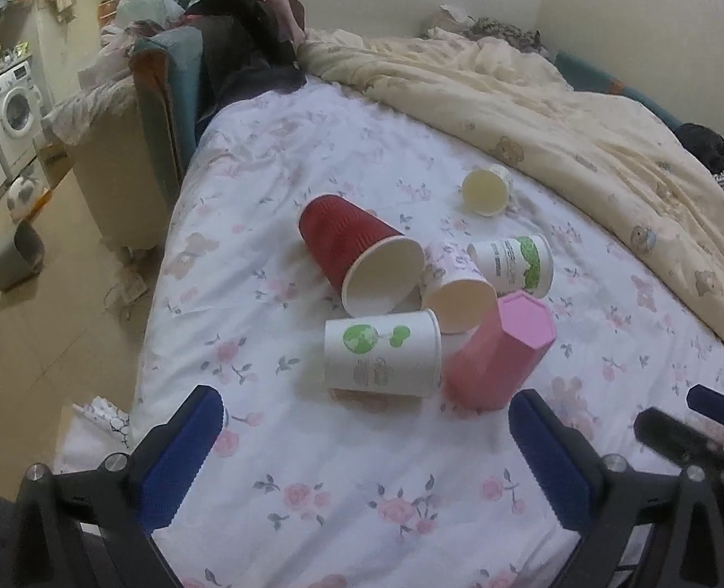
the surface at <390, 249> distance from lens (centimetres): 27.7
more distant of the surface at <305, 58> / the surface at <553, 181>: surface at <305, 58>
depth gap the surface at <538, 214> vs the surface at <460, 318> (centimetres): 15.6
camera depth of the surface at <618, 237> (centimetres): 44.4
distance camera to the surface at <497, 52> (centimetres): 94.6
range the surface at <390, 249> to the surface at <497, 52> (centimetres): 118.9
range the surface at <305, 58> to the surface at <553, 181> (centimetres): 79.4
